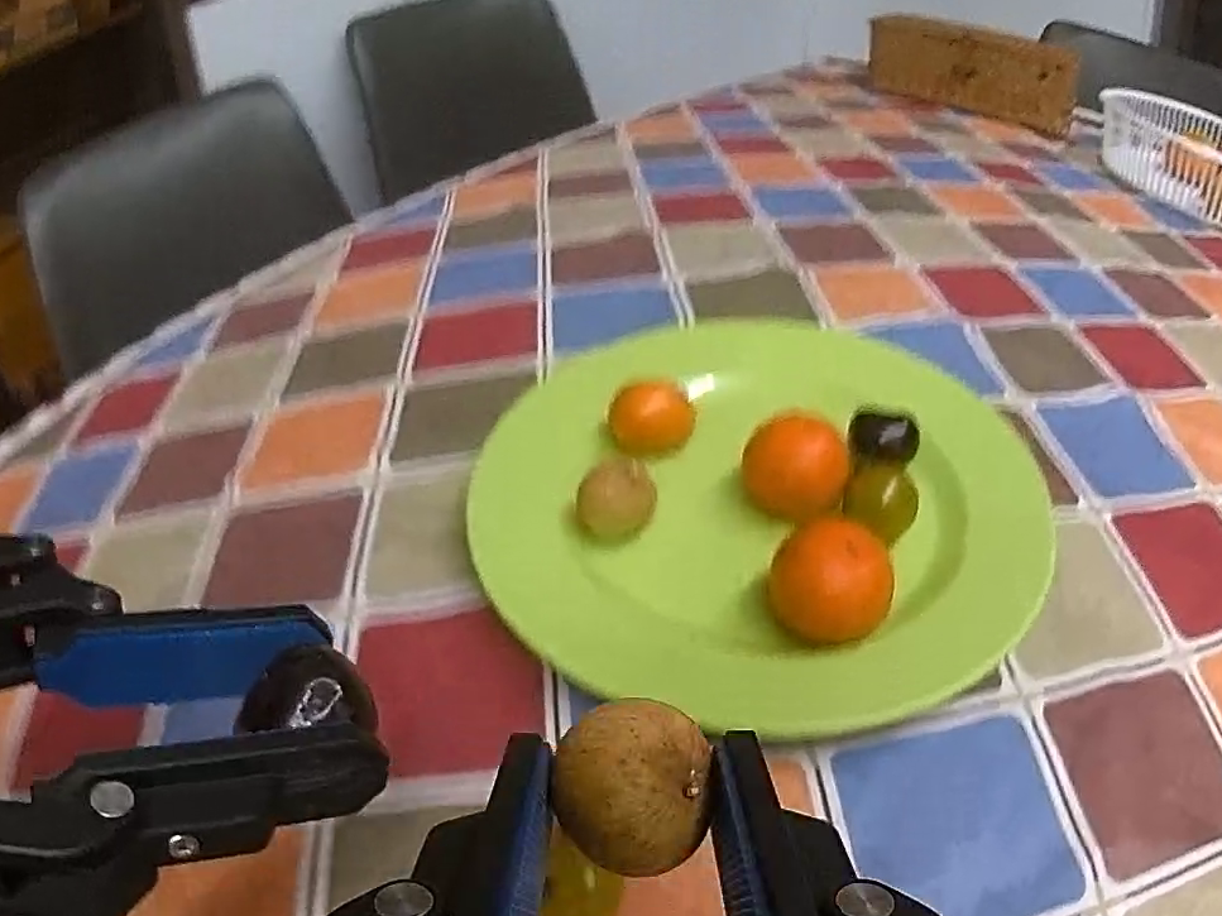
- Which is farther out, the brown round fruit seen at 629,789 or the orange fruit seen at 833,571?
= orange fruit
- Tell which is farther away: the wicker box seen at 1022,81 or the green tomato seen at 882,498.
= wicker box
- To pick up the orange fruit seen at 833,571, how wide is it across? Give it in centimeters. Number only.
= 4.0
